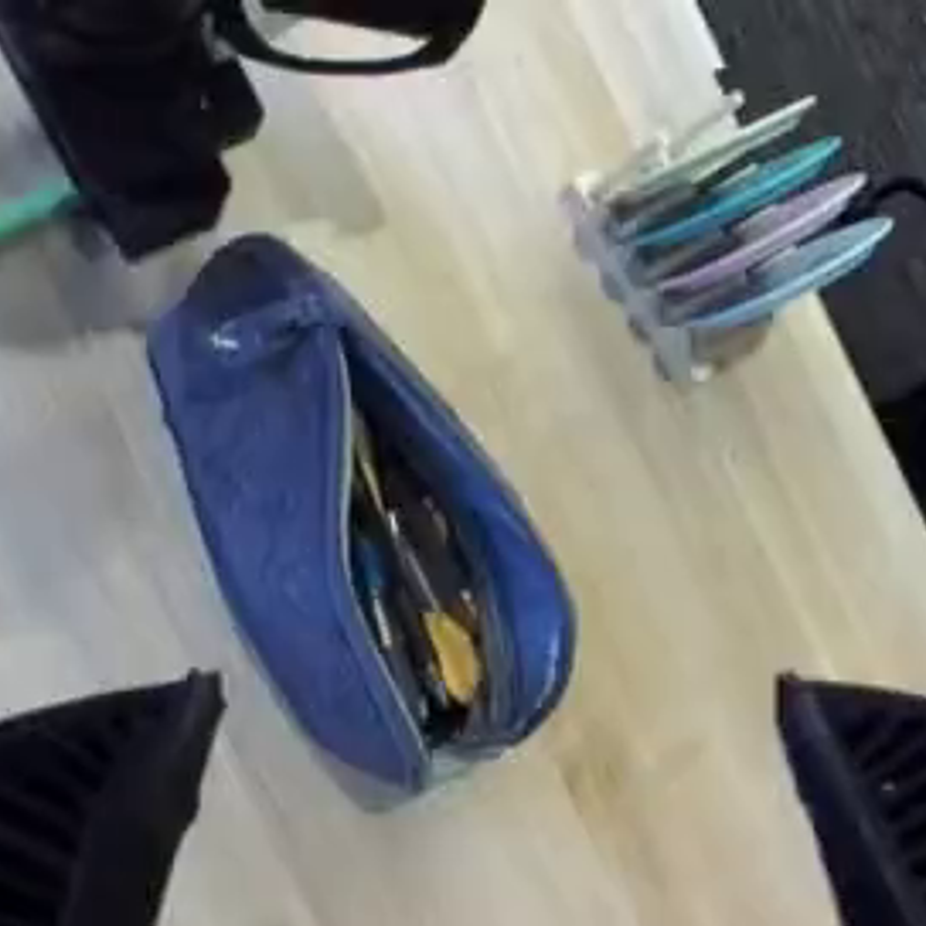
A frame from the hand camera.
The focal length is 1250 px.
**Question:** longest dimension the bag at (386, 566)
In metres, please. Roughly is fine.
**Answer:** close to 0.23 meters

